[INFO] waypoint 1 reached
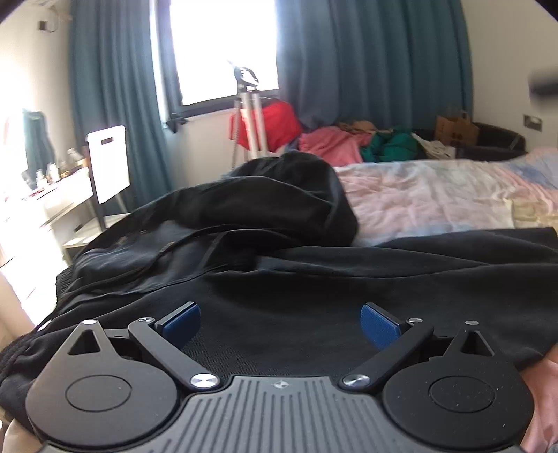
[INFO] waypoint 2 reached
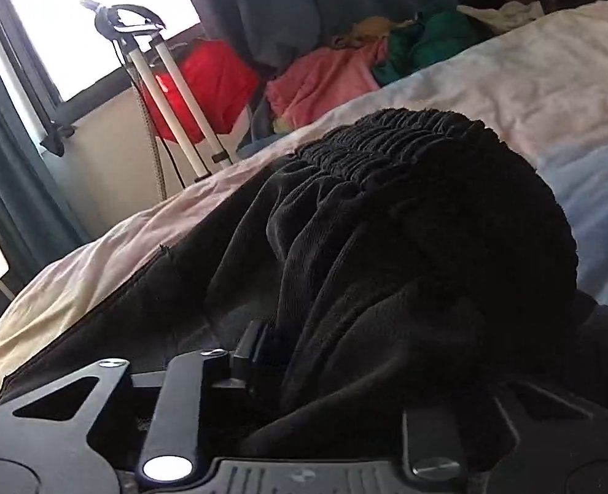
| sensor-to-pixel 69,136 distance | 1.698m |
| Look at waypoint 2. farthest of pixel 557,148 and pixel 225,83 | Pixel 225,83 |
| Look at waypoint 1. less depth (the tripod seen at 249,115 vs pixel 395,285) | Pixel 395,285 |
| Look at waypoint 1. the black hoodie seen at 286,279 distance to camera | 0.273m |
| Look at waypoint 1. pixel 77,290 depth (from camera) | 0.277m |
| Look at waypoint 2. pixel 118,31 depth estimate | 1.020m |
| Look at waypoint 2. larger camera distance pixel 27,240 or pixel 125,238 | Pixel 27,240 |
